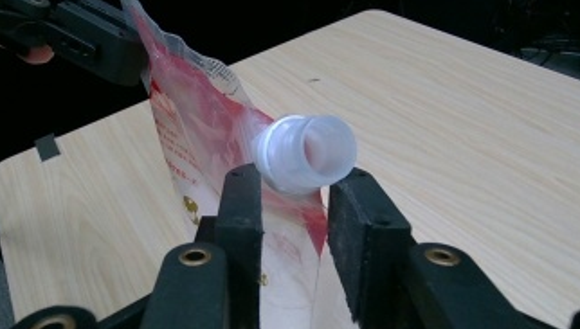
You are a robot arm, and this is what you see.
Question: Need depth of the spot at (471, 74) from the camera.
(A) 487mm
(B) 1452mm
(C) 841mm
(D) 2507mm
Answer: A

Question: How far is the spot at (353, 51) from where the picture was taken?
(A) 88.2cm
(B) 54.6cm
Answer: B

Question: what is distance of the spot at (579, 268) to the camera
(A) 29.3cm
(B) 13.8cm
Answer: A

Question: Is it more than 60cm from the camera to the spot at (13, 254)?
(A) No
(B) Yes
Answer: A

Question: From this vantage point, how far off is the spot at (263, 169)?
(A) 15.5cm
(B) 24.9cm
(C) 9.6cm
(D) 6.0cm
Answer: C

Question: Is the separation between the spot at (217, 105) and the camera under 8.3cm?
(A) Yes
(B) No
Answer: B

